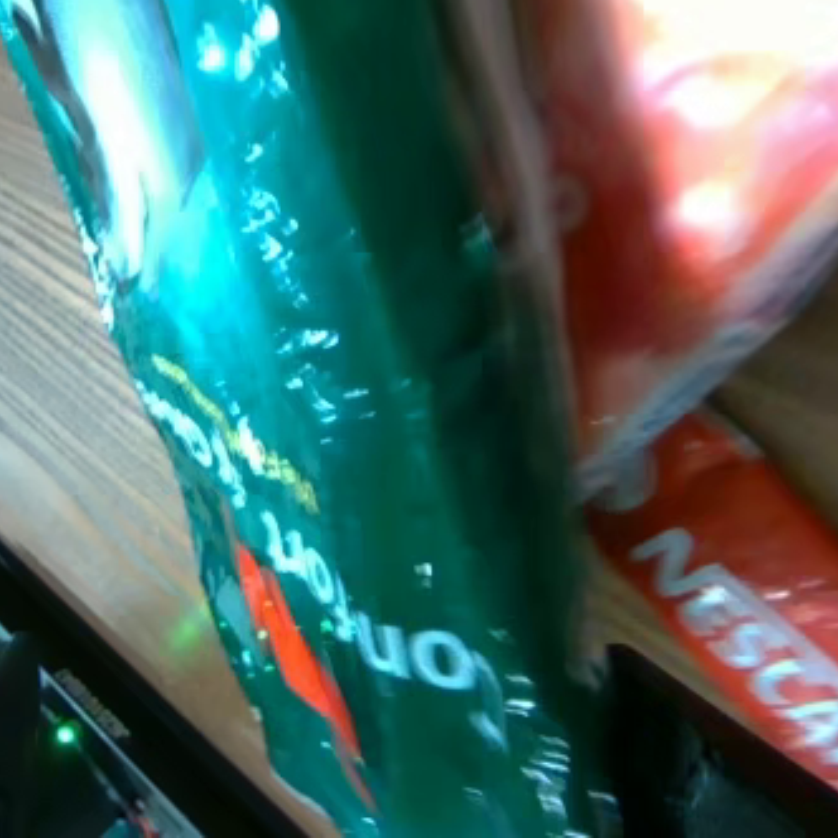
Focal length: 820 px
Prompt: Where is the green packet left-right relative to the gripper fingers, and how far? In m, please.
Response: 0.006 left

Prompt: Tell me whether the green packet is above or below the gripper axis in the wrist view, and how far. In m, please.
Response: 0.068 up

